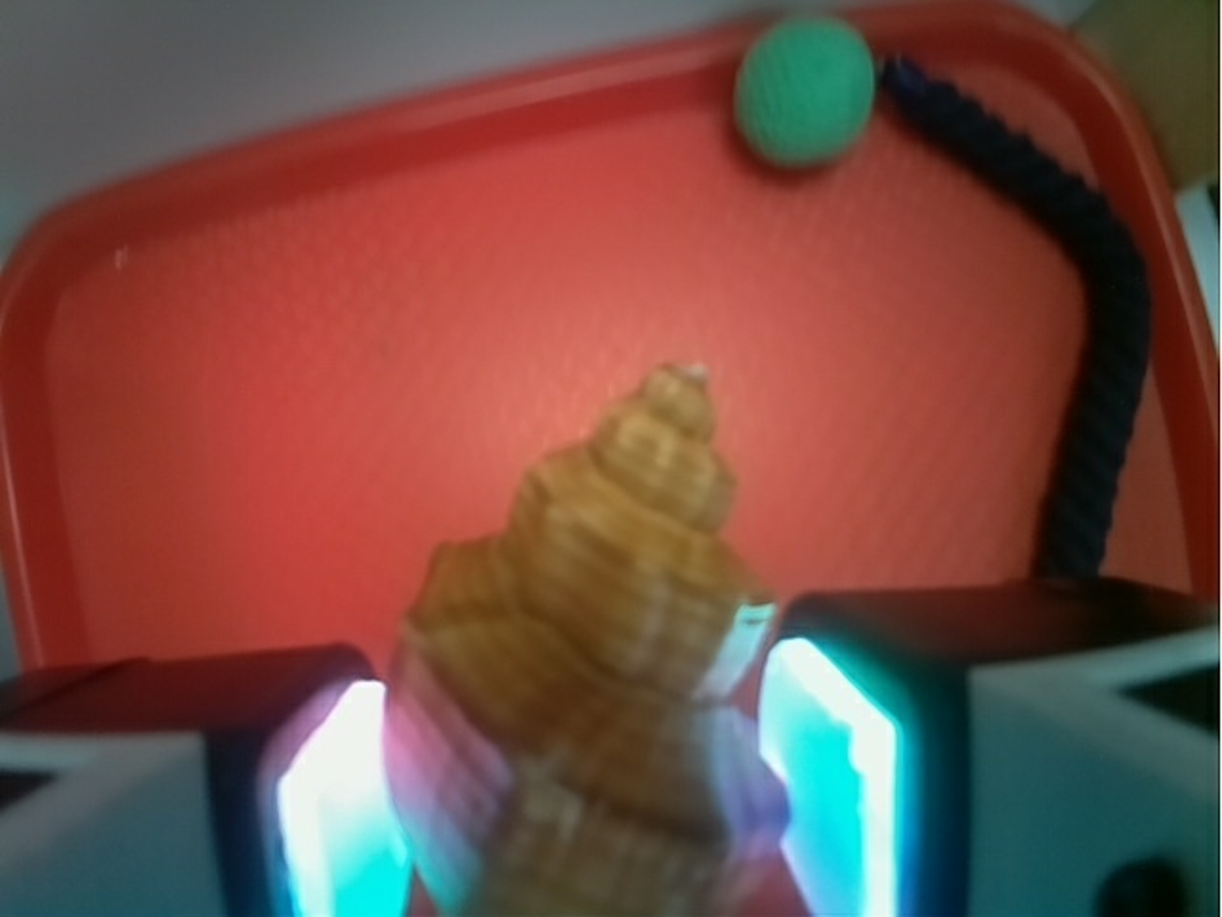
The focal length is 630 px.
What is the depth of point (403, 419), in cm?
20.4
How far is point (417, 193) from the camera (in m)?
0.206
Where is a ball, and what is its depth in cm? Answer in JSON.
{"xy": [804, 92], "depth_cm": 17.1}
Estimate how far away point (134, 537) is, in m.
0.207
